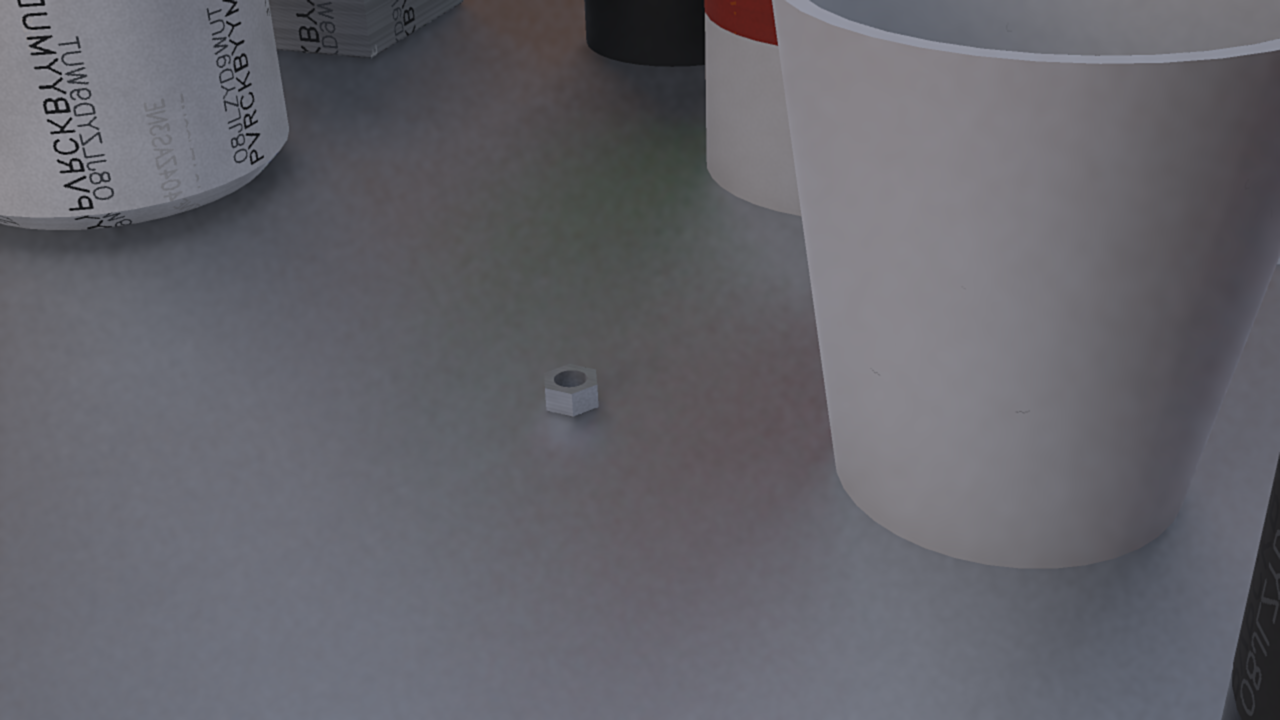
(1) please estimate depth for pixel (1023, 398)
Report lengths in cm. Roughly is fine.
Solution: Around 20 cm.
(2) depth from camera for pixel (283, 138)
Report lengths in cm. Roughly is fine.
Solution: Around 37 cm.
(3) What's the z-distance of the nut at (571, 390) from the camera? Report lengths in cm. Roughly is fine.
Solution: Around 26 cm.
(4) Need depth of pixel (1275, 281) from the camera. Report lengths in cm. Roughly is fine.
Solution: Around 30 cm.
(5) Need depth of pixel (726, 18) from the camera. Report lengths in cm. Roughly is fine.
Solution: Around 33 cm.
